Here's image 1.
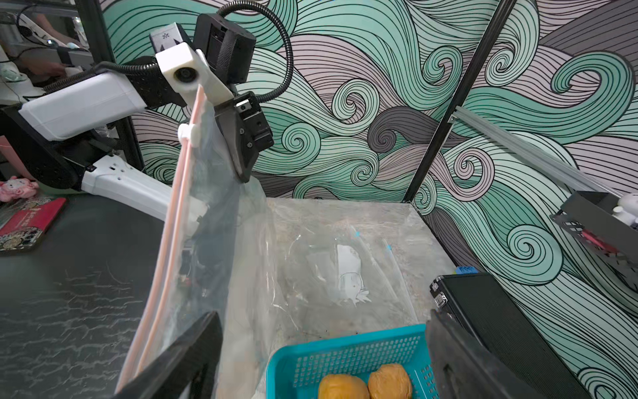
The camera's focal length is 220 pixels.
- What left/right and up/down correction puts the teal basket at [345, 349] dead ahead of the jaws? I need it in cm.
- 3.5 centimeters to the right and 31.9 centimeters down.
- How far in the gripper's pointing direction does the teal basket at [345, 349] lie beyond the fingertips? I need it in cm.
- That'd be 18.5 centimeters.
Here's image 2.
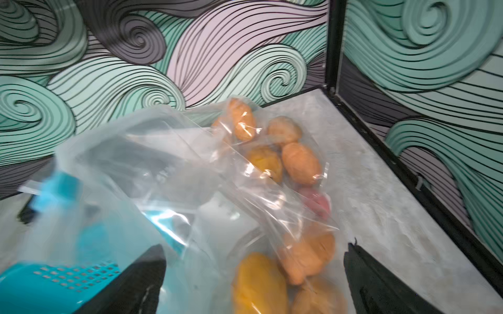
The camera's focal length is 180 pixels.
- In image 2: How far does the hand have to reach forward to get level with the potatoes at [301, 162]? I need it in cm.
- 20.7 centimeters along the approach axis.
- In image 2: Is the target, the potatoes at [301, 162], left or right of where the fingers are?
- That's right.
